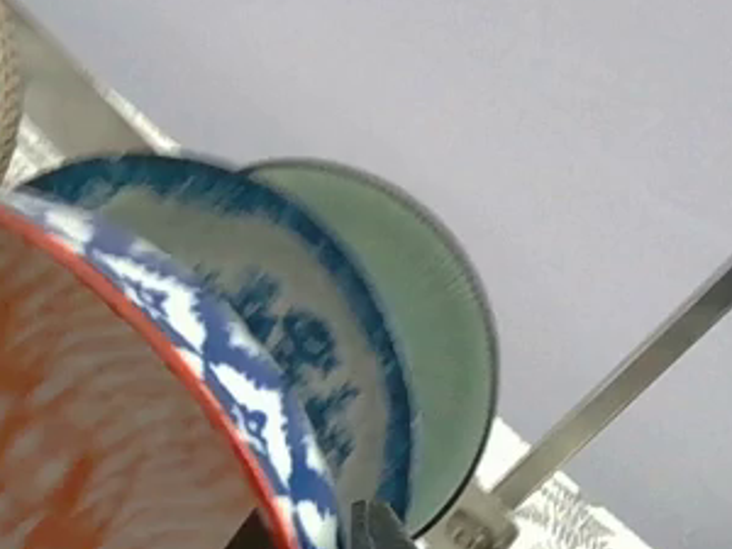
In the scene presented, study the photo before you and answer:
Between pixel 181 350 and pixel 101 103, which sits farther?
pixel 101 103

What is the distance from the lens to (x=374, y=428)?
0.221 meters

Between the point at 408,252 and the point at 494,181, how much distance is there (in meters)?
0.334

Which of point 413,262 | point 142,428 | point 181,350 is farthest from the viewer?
point 413,262

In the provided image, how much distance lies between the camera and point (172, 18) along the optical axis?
1.974ft

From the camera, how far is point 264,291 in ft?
0.785

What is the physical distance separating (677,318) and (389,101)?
32.0cm

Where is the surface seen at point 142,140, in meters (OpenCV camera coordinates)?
(-0.075, -0.044, 0.353)

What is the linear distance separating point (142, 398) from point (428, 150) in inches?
18.07

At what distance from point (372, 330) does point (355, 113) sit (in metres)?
0.401

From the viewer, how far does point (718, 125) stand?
570mm

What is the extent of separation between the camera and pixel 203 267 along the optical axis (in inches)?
9.51

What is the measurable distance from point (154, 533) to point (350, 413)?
0.077 metres

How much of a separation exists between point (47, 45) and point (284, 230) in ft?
0.606

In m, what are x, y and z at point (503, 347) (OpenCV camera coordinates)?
(0.082, 0.045, 0.631)

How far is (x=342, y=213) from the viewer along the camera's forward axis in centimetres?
27.7

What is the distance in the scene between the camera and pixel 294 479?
117mm

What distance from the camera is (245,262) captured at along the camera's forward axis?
23.6cm

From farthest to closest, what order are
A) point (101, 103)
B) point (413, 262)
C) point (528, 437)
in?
point (528, 437), point (101, 103), point (413, 262)

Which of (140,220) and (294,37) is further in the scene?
(294,37)

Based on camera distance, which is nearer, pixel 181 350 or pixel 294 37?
pixel 181 350

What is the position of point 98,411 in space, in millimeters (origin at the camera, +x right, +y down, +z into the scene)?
(-41, 21, 159)

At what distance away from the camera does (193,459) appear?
0.510 feet
